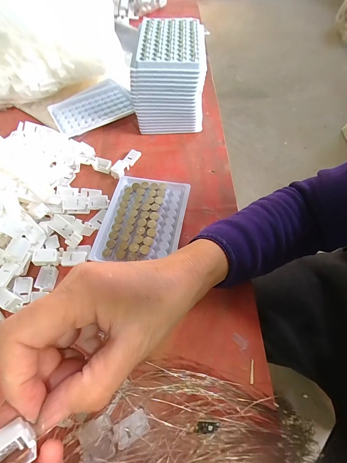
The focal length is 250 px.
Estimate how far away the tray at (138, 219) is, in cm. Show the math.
Edge pixels: (88, 258), (190, 185)
Real size ≈ 15.7 cm
Size in pixels = sqrt((190 - 88)^2 + (258 - 185)^2) = 125 px
Distance from the camera = focal length * real size / size in pixels = 250 * 15.7 / 125 = 31.4 cm
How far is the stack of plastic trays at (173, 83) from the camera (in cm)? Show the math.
Edge pixels: (168, 18), (168, 133)
Real size ≈ 17.7 cm
Size in pixels = 133 - 18 = 115 px
Distance from the camera = focal length * real size / size in pixels = 250 * 17.7 / 115 = 38.5 cm
